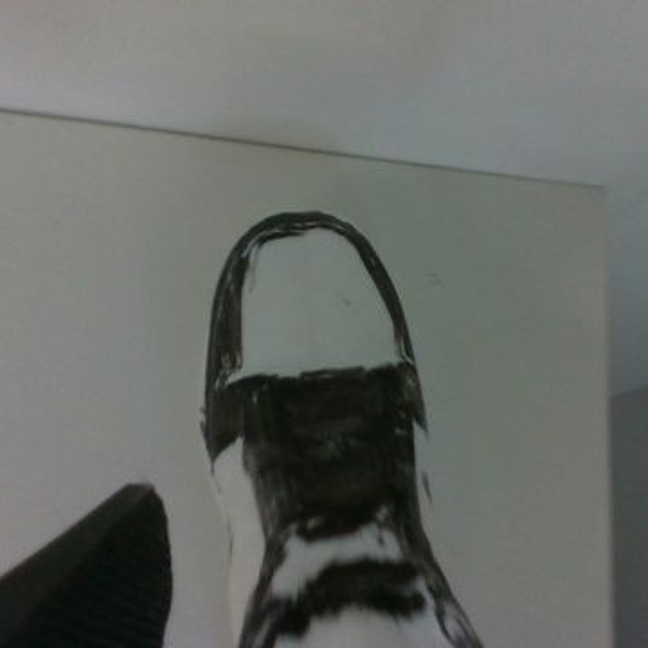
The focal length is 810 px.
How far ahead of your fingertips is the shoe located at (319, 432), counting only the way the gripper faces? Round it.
5 cm
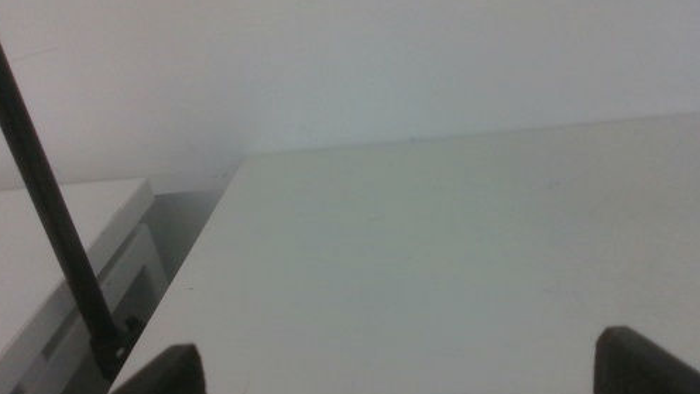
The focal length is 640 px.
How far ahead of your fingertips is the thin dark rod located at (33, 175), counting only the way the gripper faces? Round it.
32 cm
